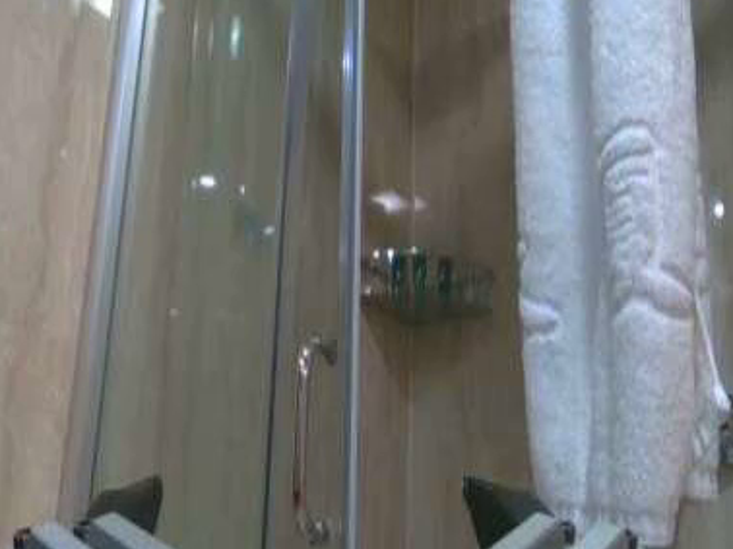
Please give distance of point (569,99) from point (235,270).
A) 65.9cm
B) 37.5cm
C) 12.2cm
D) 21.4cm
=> B)
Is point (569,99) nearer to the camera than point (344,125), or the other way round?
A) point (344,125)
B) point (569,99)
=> B)
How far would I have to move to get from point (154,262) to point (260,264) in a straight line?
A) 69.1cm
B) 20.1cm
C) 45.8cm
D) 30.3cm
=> D)
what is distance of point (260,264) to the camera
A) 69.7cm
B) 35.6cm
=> A)
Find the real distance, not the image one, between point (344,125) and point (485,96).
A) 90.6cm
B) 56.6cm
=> A)
